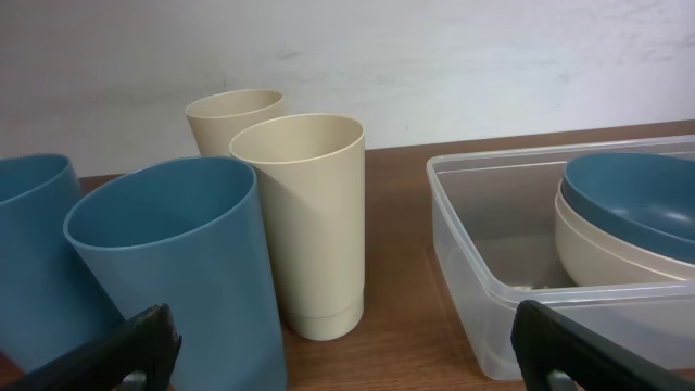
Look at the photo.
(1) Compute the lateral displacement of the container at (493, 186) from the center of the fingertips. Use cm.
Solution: It comes to 14.7 centimeters right.
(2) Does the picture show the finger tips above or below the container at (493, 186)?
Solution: In the picture, the finger tips are below the container at (493, 186).
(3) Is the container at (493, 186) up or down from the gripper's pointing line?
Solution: In the gripper's own frame, the vertical direction toward the container at (493, 186) is down.
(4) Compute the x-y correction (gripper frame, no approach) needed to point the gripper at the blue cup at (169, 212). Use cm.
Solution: The alignment correction needed for the blue cup at (169, 212) in the gripper frame is 12.2 centimeters left and 4.3 centimeters down.
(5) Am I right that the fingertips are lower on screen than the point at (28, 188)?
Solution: Yes.
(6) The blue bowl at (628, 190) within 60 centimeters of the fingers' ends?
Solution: Yes
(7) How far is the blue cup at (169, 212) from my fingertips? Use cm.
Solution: My estimate: 19.1 centimeters.
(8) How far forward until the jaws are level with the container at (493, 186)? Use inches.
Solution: Roughly 10.1 inches ahead of the tips.
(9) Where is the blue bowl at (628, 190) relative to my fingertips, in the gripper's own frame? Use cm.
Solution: It's 27.8 centimeters right, 7.5 centimeters down and 24.5 centimeters forward.
